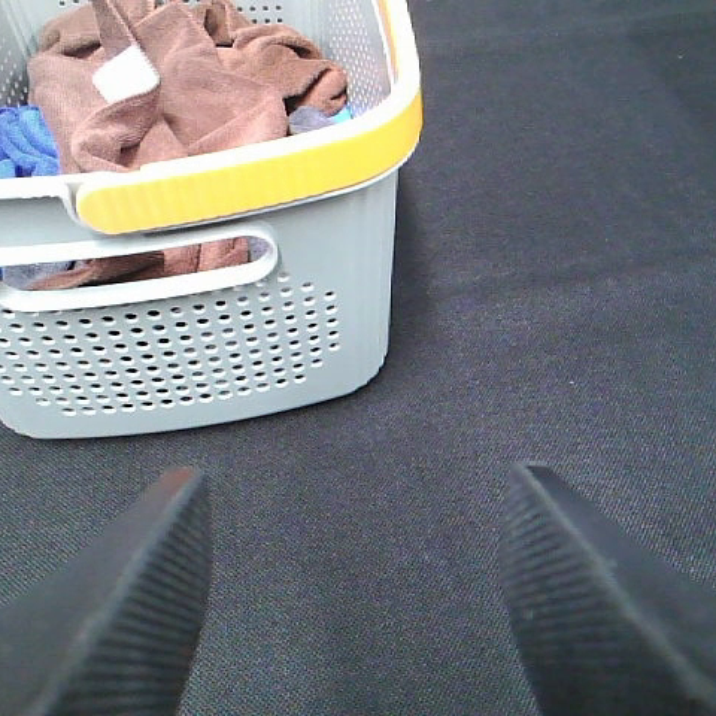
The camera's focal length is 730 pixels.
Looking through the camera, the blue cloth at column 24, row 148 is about 47.5 cm away.
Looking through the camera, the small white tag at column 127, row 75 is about 44.5 cm away.
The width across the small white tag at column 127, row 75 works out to 3.5 cm.
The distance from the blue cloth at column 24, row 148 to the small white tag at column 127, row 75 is 8.9 cm.
